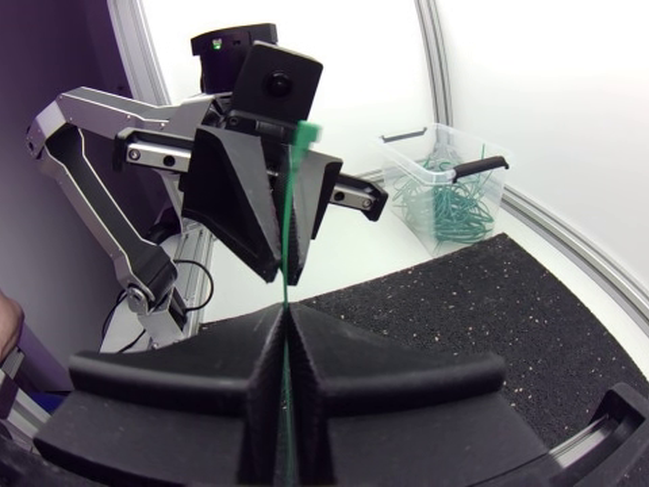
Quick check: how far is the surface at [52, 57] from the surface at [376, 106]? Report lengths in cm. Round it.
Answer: 207
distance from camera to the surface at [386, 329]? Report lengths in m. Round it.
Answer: 0.42
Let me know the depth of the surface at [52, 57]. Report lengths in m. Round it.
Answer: 1.09
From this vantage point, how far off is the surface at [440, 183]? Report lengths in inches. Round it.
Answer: 17
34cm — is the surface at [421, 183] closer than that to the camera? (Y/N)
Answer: N
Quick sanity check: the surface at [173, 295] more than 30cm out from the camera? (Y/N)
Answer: Y
